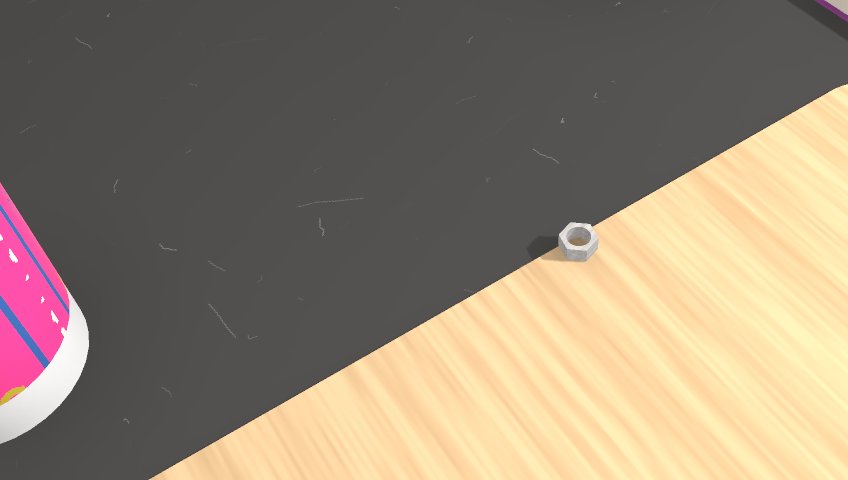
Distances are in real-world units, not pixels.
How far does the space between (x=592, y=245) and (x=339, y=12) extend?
0.141 metres

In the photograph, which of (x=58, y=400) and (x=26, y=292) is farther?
(x=58, y=400)

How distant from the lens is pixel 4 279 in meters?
0.239

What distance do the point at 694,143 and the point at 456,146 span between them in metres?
0.073

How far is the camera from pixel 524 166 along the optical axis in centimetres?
31.0

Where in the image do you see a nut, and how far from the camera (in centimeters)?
[578,233], 28.8 centimeters

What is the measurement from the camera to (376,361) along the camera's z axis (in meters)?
0.270

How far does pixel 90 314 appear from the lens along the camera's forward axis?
29.1cm

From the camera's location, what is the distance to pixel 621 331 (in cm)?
26.9

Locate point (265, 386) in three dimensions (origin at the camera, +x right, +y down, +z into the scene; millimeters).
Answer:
(-42, 39, 270)

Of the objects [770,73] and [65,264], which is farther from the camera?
[770,73]

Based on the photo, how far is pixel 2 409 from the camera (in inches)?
10.16

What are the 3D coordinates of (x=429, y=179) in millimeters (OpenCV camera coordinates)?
(2, -19, 311)

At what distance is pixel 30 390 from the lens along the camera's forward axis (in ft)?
0.856

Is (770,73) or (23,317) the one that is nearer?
(23,317)

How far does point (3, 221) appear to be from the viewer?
238 mm

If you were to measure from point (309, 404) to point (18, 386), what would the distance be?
0.242ft

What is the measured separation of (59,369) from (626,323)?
5.95 inches
